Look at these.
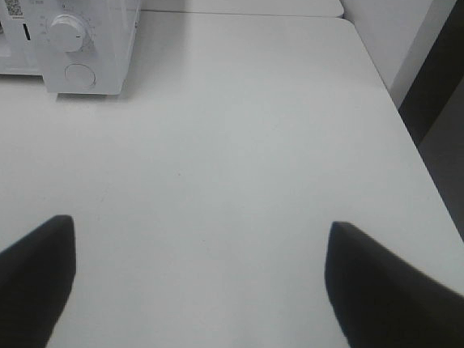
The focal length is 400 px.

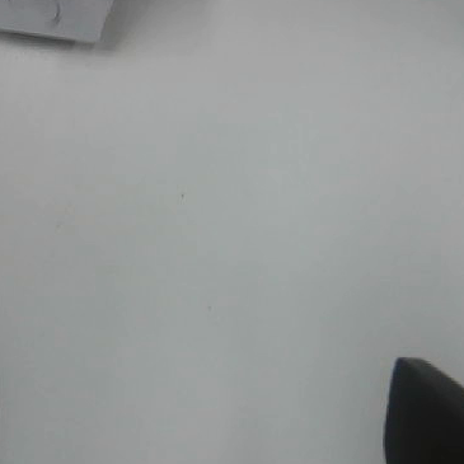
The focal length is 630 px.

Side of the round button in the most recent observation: left.
